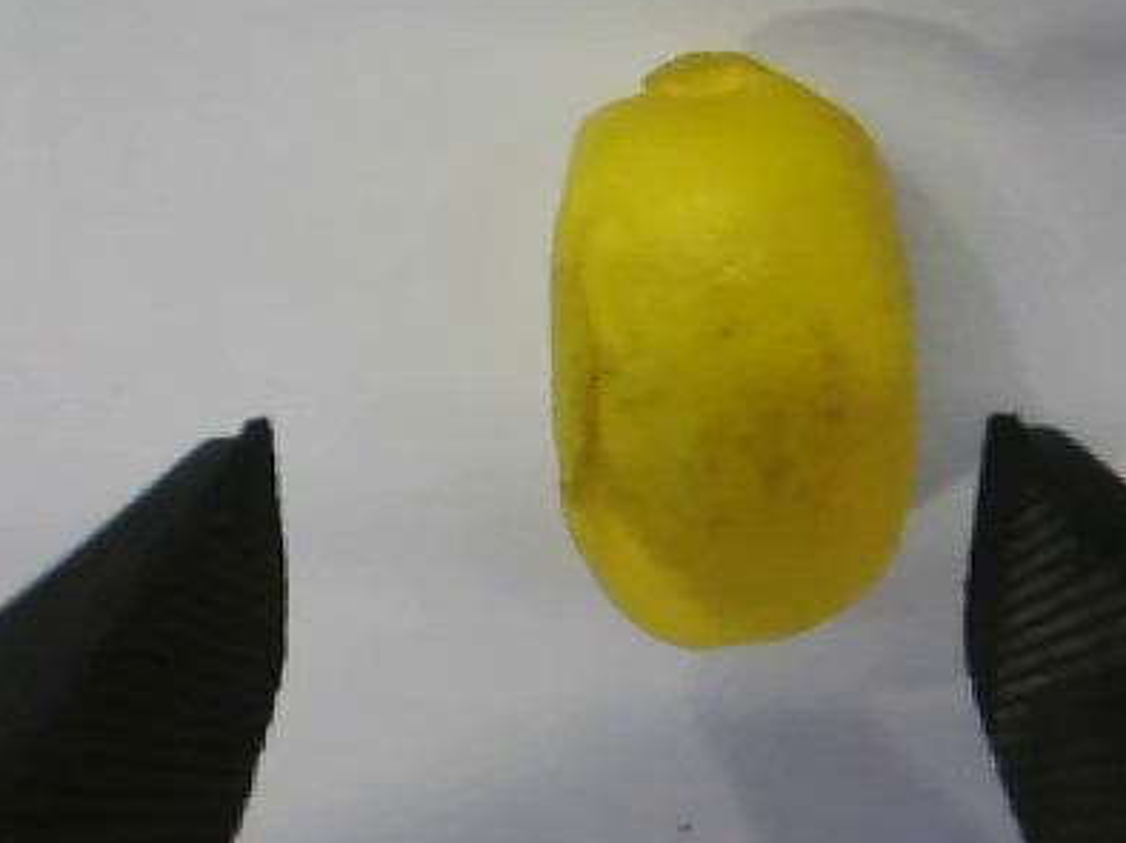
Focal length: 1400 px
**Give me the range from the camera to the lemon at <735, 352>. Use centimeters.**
14.2

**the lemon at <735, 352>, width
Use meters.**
0.039

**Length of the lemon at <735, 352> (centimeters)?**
6.5

